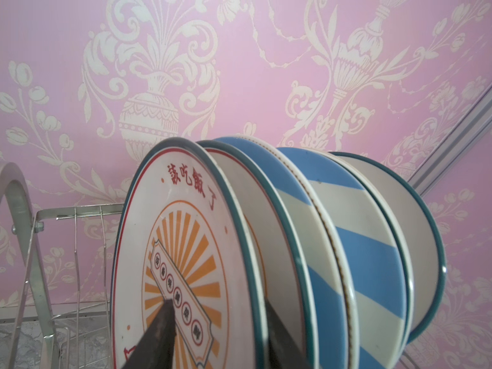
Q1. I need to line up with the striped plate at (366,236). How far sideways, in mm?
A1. right 101mm

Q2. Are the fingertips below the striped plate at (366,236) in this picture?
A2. yes

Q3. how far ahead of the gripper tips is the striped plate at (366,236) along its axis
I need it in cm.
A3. about 5cm

